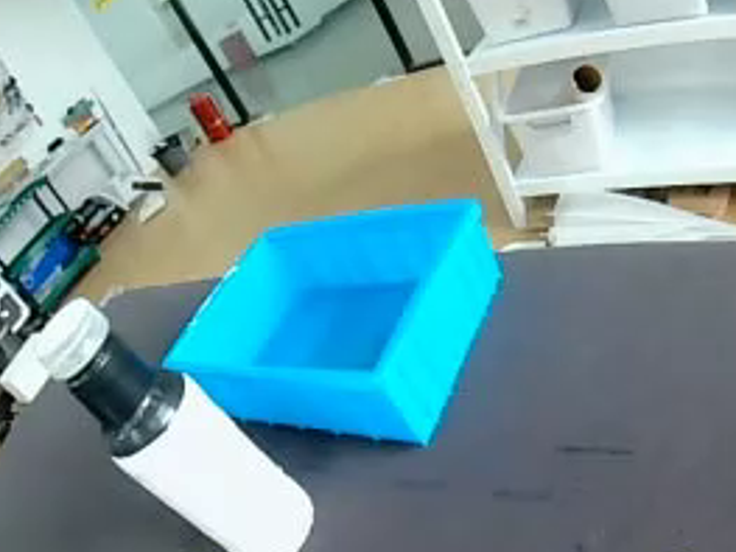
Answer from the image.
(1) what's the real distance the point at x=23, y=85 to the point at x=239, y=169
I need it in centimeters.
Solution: Approximately 214.2 cm.
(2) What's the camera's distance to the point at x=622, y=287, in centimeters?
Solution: Approximately 38.2 cm.
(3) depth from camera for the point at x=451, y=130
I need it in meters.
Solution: Approximately 2.707 m.
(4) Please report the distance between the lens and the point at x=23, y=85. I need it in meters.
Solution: Approximately 3.991 m.
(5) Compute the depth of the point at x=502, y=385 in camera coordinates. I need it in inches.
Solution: Approximately 14.5 in.
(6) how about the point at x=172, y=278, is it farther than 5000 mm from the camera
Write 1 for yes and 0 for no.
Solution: 0
